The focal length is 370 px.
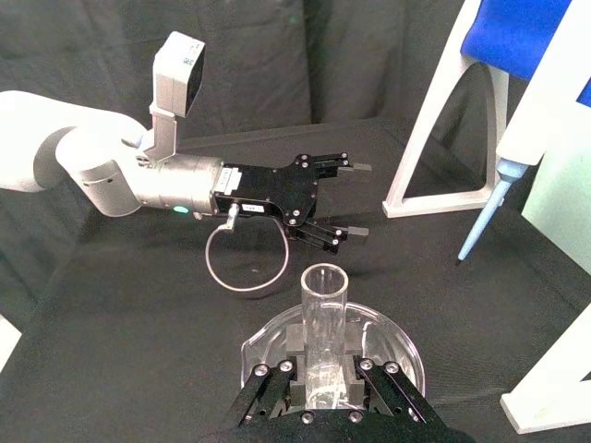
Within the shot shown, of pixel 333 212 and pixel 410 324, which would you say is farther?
pixel 333 212

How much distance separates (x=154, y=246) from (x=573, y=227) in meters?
0.774

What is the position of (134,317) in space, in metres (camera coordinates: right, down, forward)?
(-0.169, 0.101, 0.381)

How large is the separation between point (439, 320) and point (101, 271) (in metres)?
0.390

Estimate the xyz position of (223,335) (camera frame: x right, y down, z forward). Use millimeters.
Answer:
(-70, 112, 357)

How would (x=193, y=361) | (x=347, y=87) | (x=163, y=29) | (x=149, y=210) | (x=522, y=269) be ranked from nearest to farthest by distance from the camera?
(x=193, y=361) < (x=522, y=269) < (x=149, y=210) < (x=163, y=29) < (x=347, y=87)

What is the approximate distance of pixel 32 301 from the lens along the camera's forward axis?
1.058 meters

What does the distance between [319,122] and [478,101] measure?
0.326m

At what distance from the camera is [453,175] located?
0.569 metres

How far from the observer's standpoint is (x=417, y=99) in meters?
0.755

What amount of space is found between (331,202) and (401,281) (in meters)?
0.171

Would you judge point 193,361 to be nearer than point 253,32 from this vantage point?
Yes

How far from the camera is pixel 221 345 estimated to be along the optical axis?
348 millimetres

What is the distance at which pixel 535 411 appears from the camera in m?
0.260

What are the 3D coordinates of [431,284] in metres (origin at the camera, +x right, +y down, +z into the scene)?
(0.151, 0.069, 0.400)

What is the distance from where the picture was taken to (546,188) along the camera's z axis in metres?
0.765

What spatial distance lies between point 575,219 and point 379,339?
2.417ft

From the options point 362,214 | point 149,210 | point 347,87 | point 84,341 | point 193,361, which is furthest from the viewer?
point 347,87

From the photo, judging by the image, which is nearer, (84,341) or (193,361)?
(193,361)

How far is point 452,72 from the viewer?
39.0 centimetres

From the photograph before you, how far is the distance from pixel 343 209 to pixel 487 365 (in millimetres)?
267

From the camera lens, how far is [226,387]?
1.032 ft

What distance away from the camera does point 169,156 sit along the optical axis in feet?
1.057
